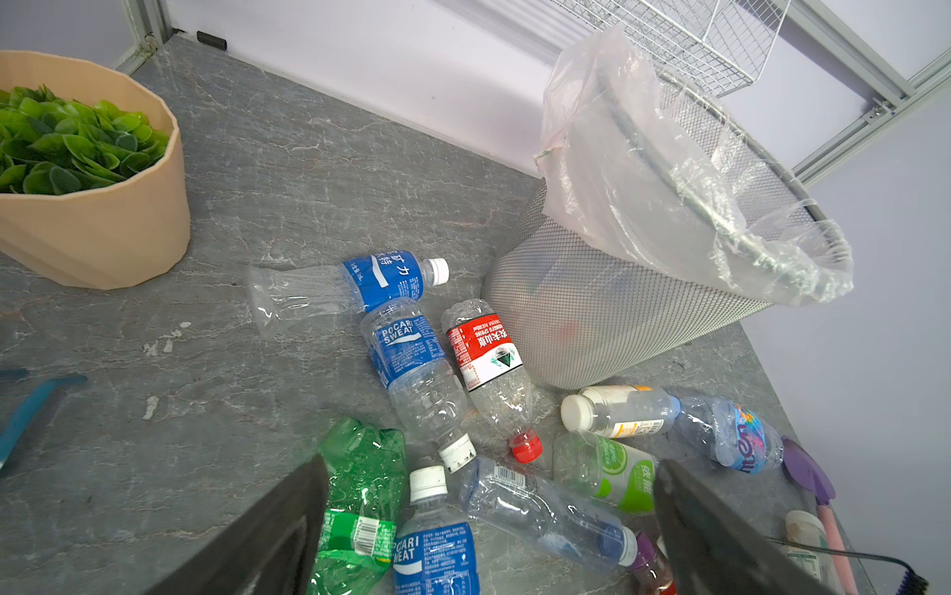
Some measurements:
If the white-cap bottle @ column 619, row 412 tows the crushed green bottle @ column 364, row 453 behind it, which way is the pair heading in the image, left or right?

Right

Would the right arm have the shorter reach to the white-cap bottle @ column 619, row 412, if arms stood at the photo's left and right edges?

Yes

